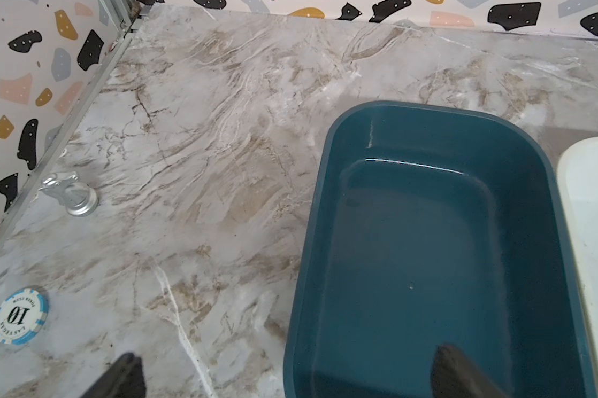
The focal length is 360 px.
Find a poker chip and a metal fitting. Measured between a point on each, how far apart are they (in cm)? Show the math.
Poker chip: at (19, 315), depth: about 28.9 cm
Metal fitting: at (70, 194), depth: about 31.9 cm
Difference in the image plane: about 9.1 cm
Depth difference = 31.9 - 28.9 = 3.0 cm
Total distance = sqrt(difference in the image plane^2 + depth difference^2) = sqrt(9.1^2 + 3.0^2) = 9.6 cm
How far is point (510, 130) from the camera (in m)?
0.276
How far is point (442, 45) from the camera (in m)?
0.425
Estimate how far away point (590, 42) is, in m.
0.411
